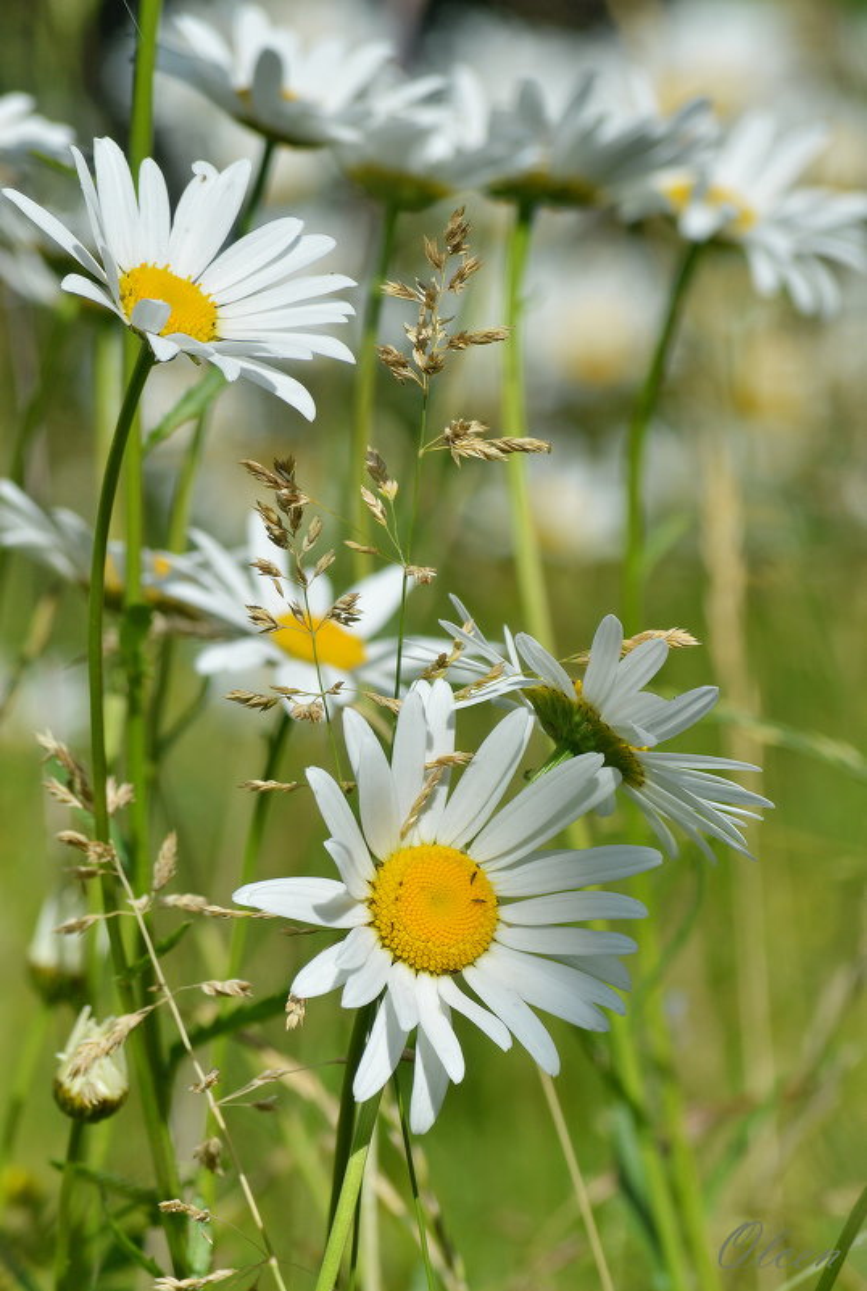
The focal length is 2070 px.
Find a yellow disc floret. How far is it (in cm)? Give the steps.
Location: (432, 908)
Edges: (390, 855), (474, 961)
Size in the image = √((474 − 390)² + (961 − 855)²) = 135 px
Real size ≈ 1.6 cm
Depth = focal length × real size ÷ size in the image = 2070 × 1.6 ÷ 135 = 24.5 cm
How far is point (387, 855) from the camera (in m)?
0.247
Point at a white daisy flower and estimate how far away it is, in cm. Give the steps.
Location: (460, 898)
Edges: (431, 685), (431, 1124)
Size in the image = 1124 − 685 = 439 px
Real size ≈ 5.1 cm
Depth = focal length × real size ÷ size in the image = 2070 × 5.1 ÷ 439 = 24.0 cm
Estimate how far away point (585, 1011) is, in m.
0.232
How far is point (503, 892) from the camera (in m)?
0.252
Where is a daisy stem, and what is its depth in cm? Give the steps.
Location: (100, 801)
Edges: (145, 344), (178, 1272)
Size in the image = √((178 − 145)² + (1272 − 344)²) = 929 px
Real size ≈ 11.5 cm
Depth = focal length × real size ÷ size in the image = 2070 × 11.5 ÷ 929 = 25.6 cm
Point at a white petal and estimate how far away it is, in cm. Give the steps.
Location: (373, 785)
Edges: (353, 709), (389, 853)
Size in the image = √((389 − 353)² + (853 − 709)²) = 148 px
Real size ≈ 1.7 cm
Depth = focal length × real size ÷ size in the image = 2070 × 1.7 ÷ 148 = 23.8 cm
